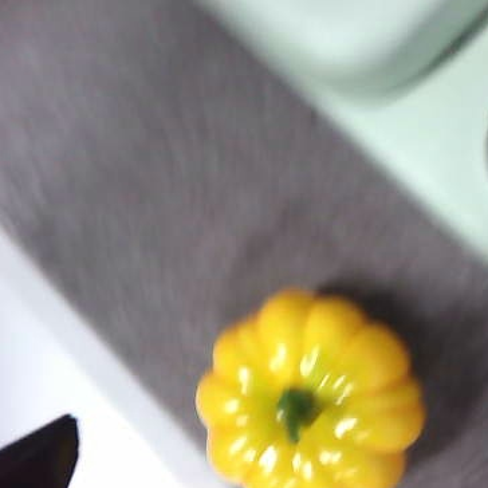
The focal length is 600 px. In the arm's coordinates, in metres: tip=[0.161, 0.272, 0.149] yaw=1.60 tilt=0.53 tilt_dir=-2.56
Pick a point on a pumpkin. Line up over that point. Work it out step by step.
Pumpkin: at (309, 402)
Where the gripper would land: (376, 392)
Offset right in the image ~ -0.023 m
Offset up in the image ~ -0.004 m
Image right, in the arm's axes = (cos(yaw), sin(yaw)) = (cos(1.60), sin(1.60)) = (-0.029, 1.000)
Image up, in the arm's axes = (-sin(yaw), cos(yaw)) = (-1.000, -0.029)
Move = offset right * image right + offset up * image up = -0.023 * (-0.029, 1.000) + (-0.004) * (-1.000, -0.029) = (0.005, -0.023) m
Target = tip + move = (0.161, 0.272) + (0.005, -0.023) = (0.166, 0.249) m
Distance to move = sqrt(0.005**2 + (-0.023)**2) = 0.024 m
Lined up before the move (within 0.02 m)? 0.024 >= 0.02, so no
